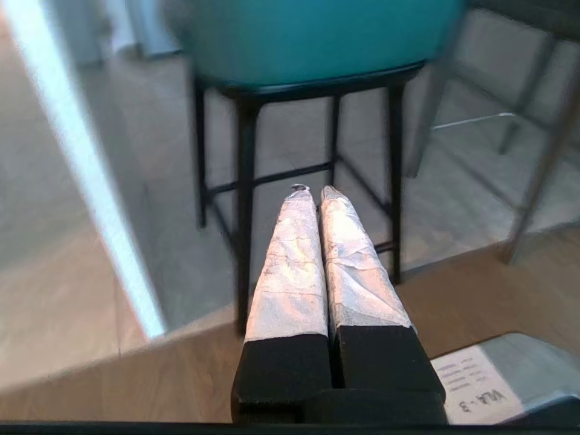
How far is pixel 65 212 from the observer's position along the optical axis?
116.0 centimetres

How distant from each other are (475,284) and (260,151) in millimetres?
834

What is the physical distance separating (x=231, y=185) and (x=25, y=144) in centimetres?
94.7

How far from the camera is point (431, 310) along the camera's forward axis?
93.1cm

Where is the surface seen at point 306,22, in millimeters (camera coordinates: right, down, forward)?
(20, -230, 462)

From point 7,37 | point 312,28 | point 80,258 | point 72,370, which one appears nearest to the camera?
point 312,28

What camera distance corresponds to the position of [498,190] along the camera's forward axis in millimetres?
1255

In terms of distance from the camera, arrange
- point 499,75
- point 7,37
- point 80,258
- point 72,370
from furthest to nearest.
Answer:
point 7,37 > point 499,75 > point 80,258 > point 72,370

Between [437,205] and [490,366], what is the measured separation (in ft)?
2.351

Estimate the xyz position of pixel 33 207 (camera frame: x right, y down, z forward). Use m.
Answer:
(-0.787, -0.031, 1.177)

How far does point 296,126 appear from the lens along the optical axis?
1.568 meters

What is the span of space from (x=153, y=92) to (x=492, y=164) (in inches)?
56.94

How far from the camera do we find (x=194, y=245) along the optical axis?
106.6 centimetres

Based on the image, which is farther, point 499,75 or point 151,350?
point 499,75

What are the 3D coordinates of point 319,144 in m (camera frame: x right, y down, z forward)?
(0.111, -0.272, 1.475)

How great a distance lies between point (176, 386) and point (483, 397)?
0.558 meters

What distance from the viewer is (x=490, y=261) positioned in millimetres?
1044

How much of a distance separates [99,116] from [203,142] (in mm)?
352

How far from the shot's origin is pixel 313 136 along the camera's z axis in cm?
151.3

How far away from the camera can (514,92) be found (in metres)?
1.616

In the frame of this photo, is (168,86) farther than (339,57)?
Yes

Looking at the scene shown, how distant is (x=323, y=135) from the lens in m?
1.525

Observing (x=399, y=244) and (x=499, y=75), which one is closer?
(x=399, y=244)
